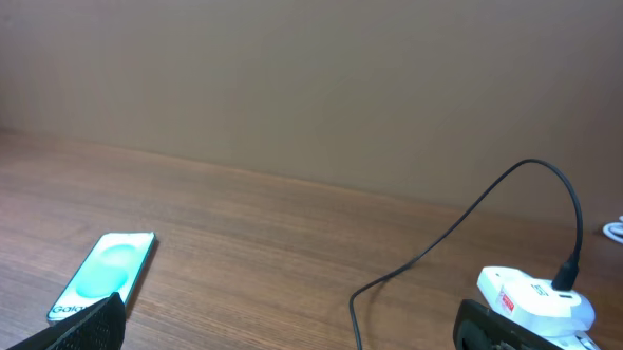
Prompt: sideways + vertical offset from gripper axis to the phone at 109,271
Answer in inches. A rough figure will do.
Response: Left 8 in and down 7 in

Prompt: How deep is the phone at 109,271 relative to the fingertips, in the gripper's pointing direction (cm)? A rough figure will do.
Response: 23 cm

